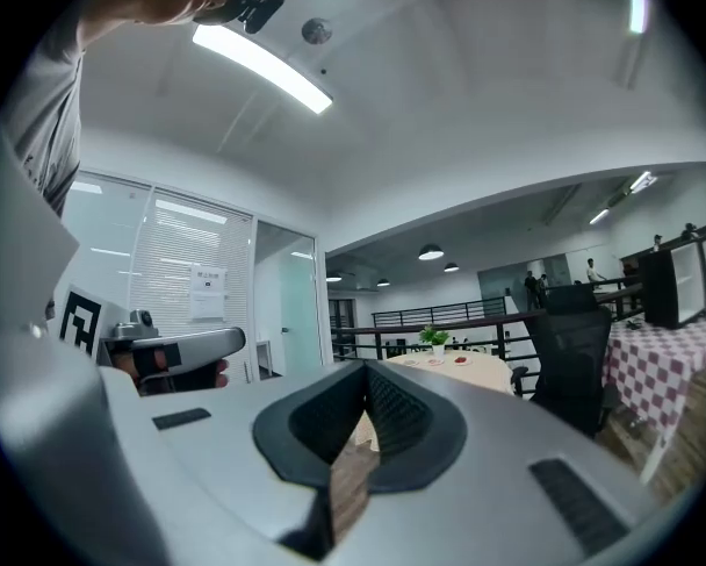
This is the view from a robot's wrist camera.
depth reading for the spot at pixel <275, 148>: 2.18 m
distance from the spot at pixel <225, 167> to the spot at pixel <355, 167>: 1.86 m
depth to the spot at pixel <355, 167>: 2.50 m
